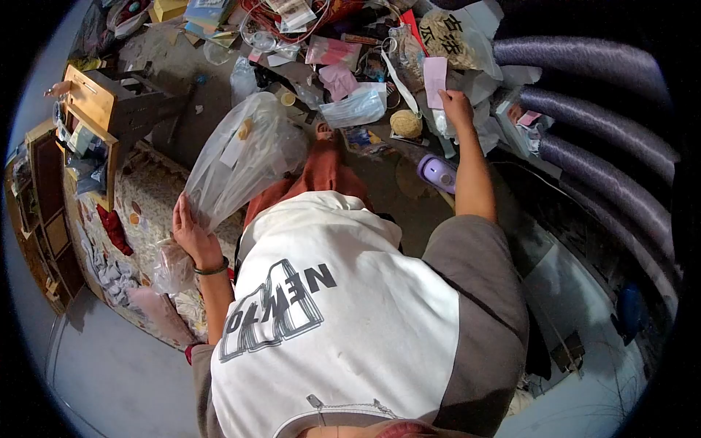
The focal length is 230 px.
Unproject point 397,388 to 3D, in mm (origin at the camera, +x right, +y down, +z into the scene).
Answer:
(39, 135, 134)

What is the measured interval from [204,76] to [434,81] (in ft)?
4.11

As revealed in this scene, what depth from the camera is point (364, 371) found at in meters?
0.15

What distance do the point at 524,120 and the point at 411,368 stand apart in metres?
0.63

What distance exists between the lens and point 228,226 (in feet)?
3.28

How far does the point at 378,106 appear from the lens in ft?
1.89

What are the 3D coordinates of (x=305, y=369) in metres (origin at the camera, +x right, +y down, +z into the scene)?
(-0.035, 0.128, 0.153)

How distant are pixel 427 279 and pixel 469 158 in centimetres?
29.3

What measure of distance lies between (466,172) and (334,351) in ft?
1.26

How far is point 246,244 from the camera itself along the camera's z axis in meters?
0.39

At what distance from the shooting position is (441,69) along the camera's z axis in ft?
1.38

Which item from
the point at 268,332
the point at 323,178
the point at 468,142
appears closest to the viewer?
the point at 268,332

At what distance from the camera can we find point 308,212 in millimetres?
365

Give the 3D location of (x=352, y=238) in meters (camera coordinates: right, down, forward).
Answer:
(0.006, 0.033, 0.328)

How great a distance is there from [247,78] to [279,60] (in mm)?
610

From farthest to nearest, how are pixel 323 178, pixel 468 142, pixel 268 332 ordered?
pixel 323 178
pixel 468 142
pixel 268 332

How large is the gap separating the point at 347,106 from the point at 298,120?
0.67 meters

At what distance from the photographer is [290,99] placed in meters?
1.03

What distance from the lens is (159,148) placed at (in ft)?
3.24

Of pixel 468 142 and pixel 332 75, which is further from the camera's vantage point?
pixel 332 75

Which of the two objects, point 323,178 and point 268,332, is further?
point 323,178

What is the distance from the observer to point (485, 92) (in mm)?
466
